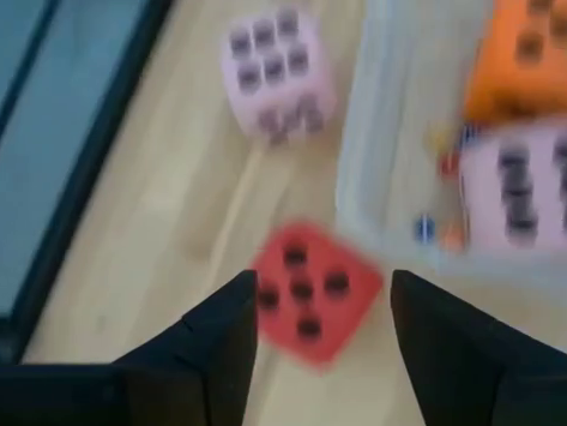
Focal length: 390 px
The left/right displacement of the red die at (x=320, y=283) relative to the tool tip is twelve millimetres right.
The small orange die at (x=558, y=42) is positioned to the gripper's right.
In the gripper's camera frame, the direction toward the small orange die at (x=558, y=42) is up.
